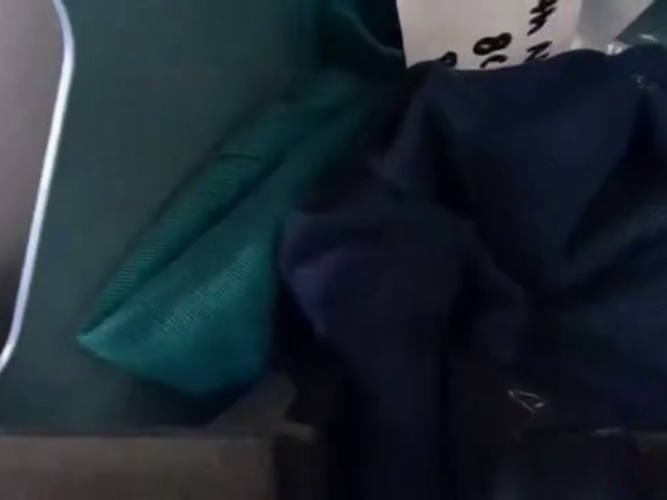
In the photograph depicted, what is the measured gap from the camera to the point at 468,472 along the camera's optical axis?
2.69 inches

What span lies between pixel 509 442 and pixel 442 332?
0.037 metres

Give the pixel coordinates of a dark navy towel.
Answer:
(546, 250)

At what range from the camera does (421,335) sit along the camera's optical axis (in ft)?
0.291

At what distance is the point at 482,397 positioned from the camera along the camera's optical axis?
6.5 cm

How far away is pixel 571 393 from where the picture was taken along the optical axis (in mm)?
101

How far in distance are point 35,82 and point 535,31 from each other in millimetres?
140

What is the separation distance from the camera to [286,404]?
63 mm

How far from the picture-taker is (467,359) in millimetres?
81

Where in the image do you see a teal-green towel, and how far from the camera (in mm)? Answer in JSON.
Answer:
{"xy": [200, 320], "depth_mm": 82}

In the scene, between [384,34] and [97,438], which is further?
[384,34]

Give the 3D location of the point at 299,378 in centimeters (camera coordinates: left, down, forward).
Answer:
(0.5, 2.1, 7.2)

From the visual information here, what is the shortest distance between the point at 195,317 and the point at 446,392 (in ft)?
0.153

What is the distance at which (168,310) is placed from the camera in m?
0.080

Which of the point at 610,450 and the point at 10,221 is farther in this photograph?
the point at 10,221

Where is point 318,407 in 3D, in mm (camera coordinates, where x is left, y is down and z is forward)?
(2, 22, 63)

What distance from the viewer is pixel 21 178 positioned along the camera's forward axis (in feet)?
0.470

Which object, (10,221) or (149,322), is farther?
(10,221)
